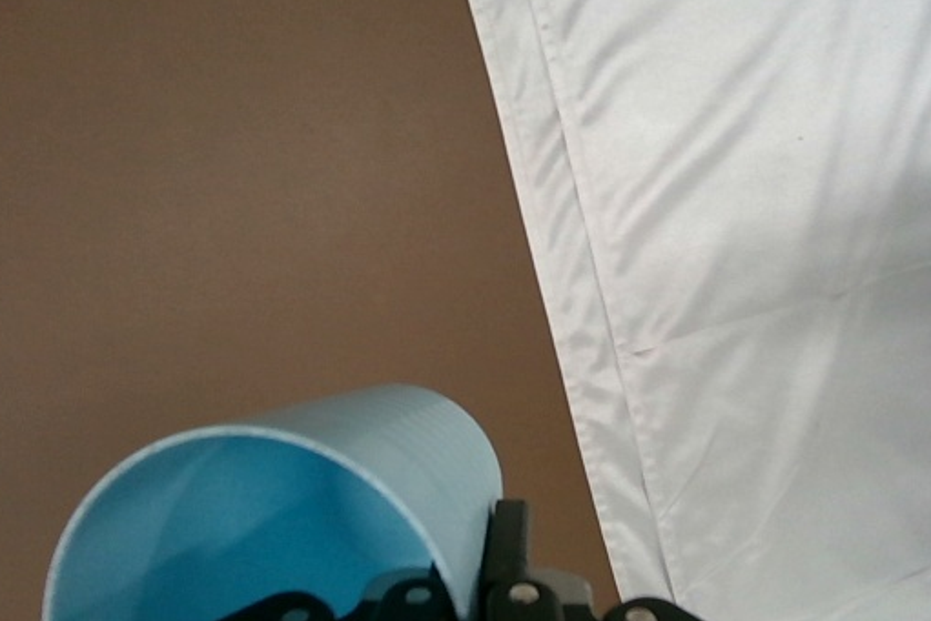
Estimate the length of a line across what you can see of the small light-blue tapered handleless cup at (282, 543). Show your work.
Physical size ≈ 8.0 cm
Endpoints: (64, 529), (482, 557)
Apparent size = sqrt((482 - 64)^2 + (557 - 529)^2) = 419 px
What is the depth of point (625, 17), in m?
0.484
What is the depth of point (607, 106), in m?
0.496
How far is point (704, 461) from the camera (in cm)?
53.9
